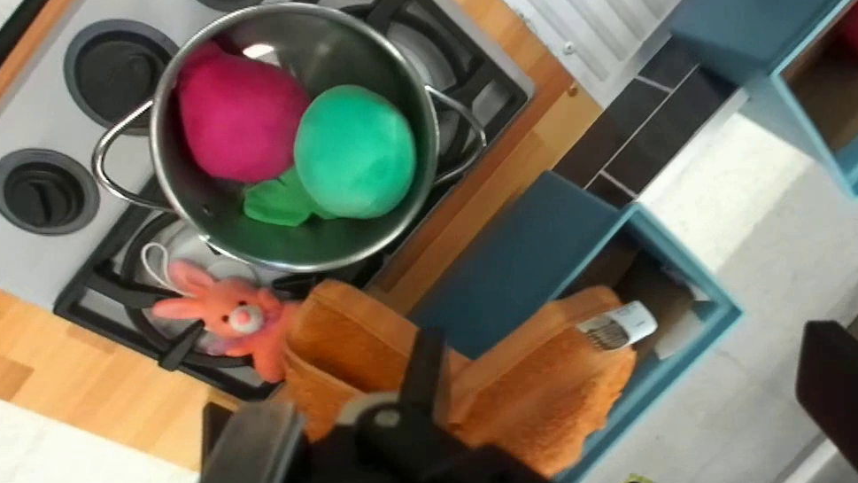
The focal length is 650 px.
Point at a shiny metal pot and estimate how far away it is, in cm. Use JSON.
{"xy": [310, 39], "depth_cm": 30.3}
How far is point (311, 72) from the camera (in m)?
0.321
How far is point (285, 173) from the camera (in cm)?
34.4
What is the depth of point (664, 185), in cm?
36.1
